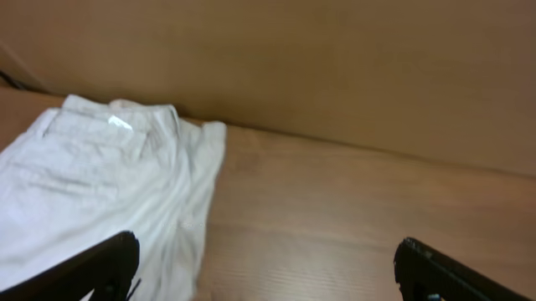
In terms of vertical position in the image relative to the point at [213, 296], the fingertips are further up.
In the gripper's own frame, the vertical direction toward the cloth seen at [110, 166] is down.
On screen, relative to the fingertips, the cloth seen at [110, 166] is higher.
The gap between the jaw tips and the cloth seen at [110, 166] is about 35.9 centimetres.
